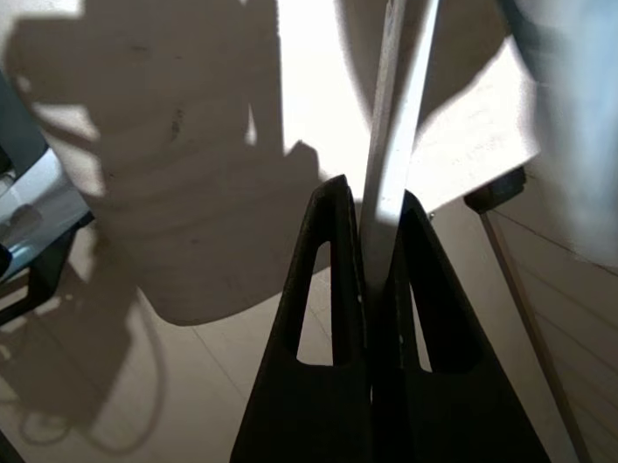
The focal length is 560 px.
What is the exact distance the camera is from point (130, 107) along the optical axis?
0.559 ft

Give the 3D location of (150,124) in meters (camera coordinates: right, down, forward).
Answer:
(-0.049, -0.033, 0.174)

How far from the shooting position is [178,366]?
3.523 ft

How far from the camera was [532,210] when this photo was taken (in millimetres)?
908

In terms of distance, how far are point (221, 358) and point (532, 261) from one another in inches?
23.94

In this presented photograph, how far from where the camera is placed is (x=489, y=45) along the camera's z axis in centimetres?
19.3

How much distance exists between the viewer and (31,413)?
3.352 feet

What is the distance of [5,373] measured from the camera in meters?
0.983

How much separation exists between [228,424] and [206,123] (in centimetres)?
107.2

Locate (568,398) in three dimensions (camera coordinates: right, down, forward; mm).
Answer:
(585, 377, 1278)

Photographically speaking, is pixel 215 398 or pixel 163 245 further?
pixel 215 398

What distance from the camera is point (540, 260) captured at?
99.0 centimetres

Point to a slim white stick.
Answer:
[399,75]

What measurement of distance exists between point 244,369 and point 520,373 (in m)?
0.660

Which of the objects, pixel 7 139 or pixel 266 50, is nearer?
pixel 266 50

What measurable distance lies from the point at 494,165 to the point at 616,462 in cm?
128.6

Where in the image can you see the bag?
(582, 31)

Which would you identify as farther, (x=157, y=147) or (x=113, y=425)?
(x=113, y=425)

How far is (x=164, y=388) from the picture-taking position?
1081mm
